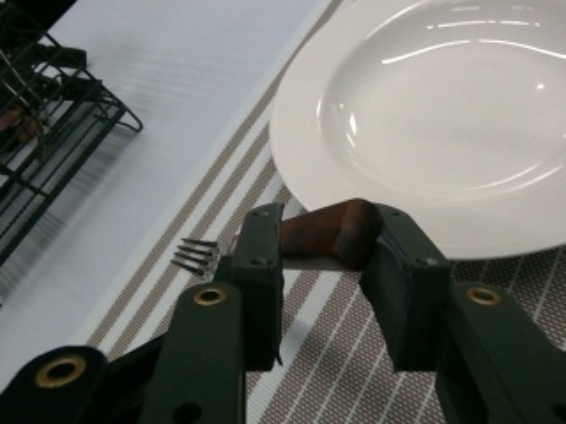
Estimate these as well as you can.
[INFO] the spot at pixel x=260, y=34 distance to camera: 36 centimetres
[INFO] the spot at pixel x=455, y=90 observed depth: 23 centimetres
[INFO] distance from camera to the spot at pixel x=170, y=73: 39 centimetres
[INFO] the spot at pixel x=358, y=313 depth value: 19 centimetres
[INFO] foreground pick, the spot at pixel x=407, y=27 vs the spot at pixel x=432, y=283: The spot at pixel x=432, y=283
[INFO] depth at the spot at pixel x=398, y=140: 23 centimetres
[INFO] Distance (the spot at pixel x=455, y=90, the spot at pixel x=260, y=34): 20 centimetres
